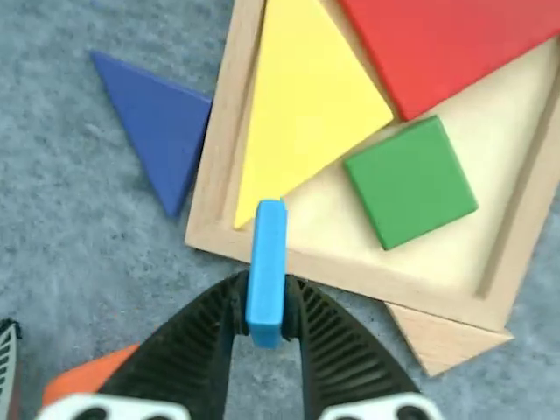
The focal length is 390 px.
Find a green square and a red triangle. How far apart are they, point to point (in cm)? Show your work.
Green square: at (410, 181), depth ≈ 13.5 cm
Red triangle: at (437, 45), depth ≈ 12.7 cm
Difference in the image plane ≈ 4.4 cm
Depth difference = 13.5 - 12.7 = 0.8 cm
Distance = √(difference in the image plane² + depth difference²) = √(4.4² + 0.8²) = 4.5 cm
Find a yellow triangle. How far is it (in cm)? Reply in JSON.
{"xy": [302, 105], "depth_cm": 13.4}
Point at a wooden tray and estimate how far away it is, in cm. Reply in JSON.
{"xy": [367, 276], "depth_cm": 14.3}
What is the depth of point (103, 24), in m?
0.146
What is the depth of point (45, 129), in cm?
15.5
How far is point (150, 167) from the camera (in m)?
0.144
